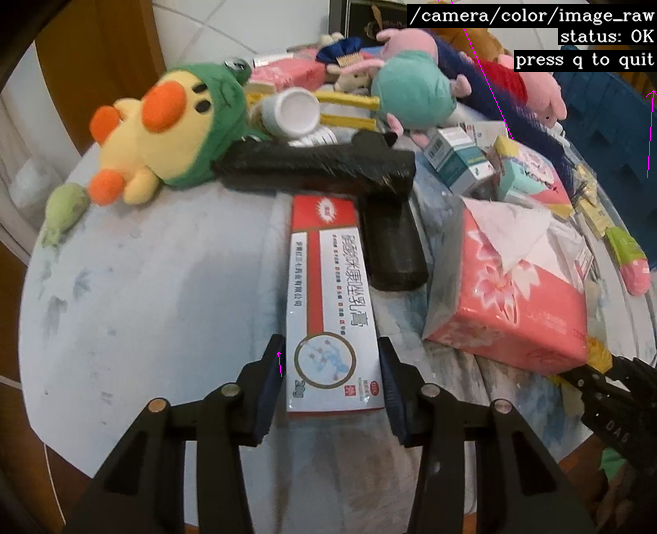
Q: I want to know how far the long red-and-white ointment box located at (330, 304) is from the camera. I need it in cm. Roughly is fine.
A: 12 centimetres
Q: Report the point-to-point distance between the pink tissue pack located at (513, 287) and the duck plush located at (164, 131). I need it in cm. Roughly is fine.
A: 26 centimetres
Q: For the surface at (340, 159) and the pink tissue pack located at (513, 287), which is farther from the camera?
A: The surface at (340, 159)
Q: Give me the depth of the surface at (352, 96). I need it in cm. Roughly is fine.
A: 20 centimetres
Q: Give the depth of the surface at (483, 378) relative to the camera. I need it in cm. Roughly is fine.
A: 13 centimetres
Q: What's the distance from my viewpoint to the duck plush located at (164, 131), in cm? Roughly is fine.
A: 14 centimetres
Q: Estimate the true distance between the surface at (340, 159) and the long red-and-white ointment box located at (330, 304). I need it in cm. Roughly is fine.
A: 9 centimetres
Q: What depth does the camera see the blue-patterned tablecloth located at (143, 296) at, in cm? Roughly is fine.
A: 15 centimetres
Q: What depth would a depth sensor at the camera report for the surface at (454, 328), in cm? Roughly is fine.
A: 12 centimetres
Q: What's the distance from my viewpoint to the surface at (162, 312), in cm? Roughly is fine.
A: 15 centimetres
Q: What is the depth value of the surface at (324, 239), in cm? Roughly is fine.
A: 15 centimetres
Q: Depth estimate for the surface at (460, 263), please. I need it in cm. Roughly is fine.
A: 11 centimetres
